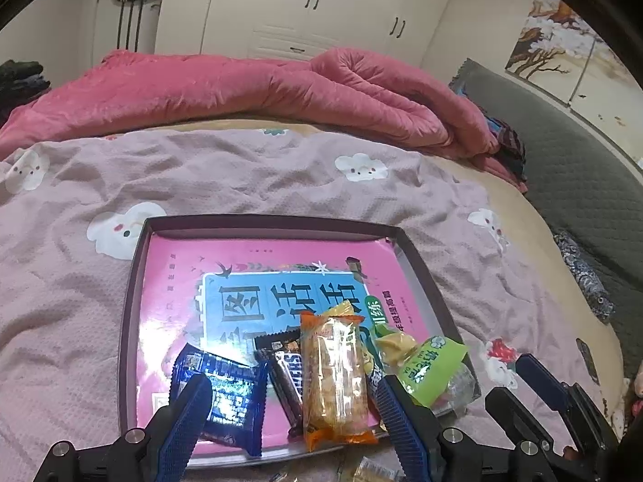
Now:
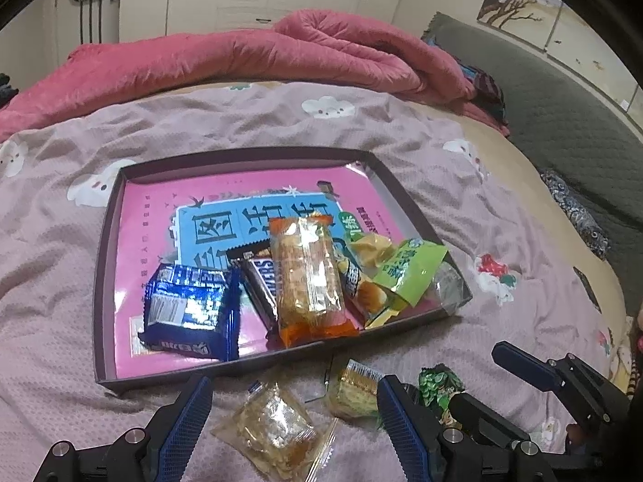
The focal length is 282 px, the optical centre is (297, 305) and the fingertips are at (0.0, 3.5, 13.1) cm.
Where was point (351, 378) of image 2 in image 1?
[363, 475]
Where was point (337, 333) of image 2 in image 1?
[358, 440]
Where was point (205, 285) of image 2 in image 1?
[234, 379]
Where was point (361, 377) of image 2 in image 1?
[372, 474]
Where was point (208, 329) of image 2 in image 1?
[236, 425]
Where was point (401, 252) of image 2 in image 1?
[423, 352]
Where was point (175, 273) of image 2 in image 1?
[204, 361]
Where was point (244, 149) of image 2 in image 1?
[277, 216]
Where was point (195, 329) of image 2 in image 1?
[223, 424]
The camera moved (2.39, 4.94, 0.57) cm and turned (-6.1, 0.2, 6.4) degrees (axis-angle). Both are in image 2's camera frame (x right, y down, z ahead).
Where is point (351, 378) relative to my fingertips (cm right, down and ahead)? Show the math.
Match in image 1: (363, 475)
Lens distortion: too large to triangulate
Depth by eye ≈ 18.1 cm
Right of the camera ≈ 3.6 cm
Down from the camera ≈ 4.9 cm
From the fingertips = (right, down, depth) - fingertips = (3.6, 4.9, 18.1) - (0.0, 3.5, 13.1) = (3.6, 1.4, 5.0) cm
Between the fingers? no
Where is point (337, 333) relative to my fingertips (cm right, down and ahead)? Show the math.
Match in image 1: (358, 440)
Lens distortion: too large to triangulate
Depth by eye ≈ 17.0 cm
Right of the camera = (x - centre x) × depth / focal length = (337 - 297) × 17.0 / 282 = 2.4 cm
Down from the camera = (y - centre y) × depth / focal length = (333 - 305) × 17.0 / 282 = 1.7 cm
From the fingertips = (right, down, depth) - fingertips = (2.4, 1.7, 17.0) - (0.0, 3.5, 13.1) = (2.4, -1.8, 3.9) cm
Between the fingers? no
